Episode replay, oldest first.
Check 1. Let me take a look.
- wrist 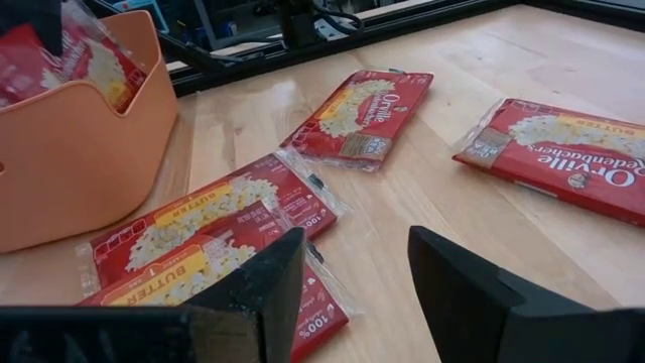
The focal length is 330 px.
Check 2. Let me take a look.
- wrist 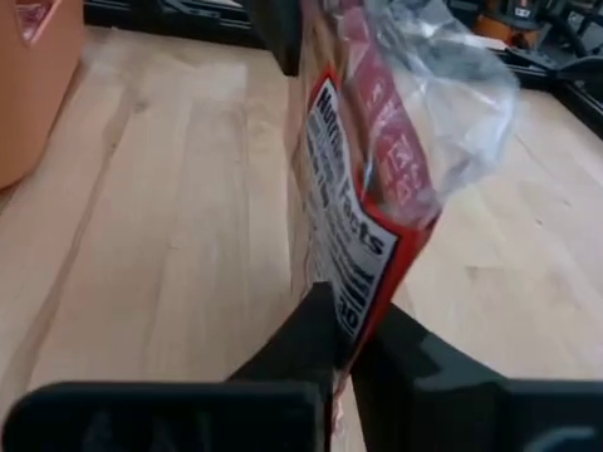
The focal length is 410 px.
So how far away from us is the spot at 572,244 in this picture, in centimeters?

Approximately 30.5 cm.

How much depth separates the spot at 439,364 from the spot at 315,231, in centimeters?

Approximately 4.1 cm.

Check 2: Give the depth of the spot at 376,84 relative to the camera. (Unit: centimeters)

Approximately 7.8 cm.

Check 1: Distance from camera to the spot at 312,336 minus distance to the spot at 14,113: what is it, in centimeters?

Approximately -2.6 cm.

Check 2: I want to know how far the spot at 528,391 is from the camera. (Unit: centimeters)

Approximately 3.5 cm.

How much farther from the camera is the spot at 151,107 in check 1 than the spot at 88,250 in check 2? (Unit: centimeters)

10.9 cm.

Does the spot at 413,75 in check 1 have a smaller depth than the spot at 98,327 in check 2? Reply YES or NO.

NO.

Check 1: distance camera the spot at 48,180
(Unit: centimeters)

Approximately 22.8 cm.

